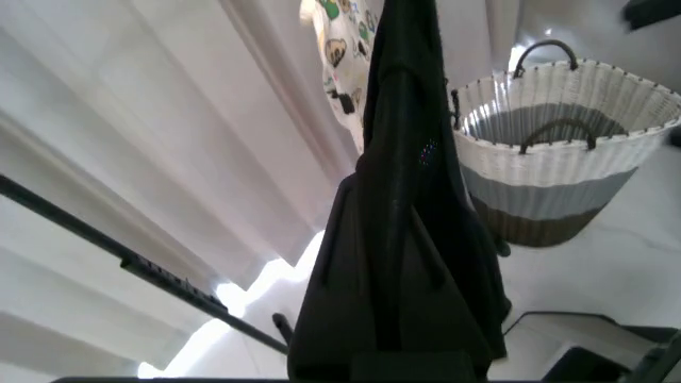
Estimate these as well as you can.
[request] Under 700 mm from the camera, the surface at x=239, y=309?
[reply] Nope.
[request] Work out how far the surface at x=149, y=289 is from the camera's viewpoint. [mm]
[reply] 1114 mm.
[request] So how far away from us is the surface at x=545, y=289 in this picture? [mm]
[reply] 1015 mm.
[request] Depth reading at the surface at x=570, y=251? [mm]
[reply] 1053 mm.
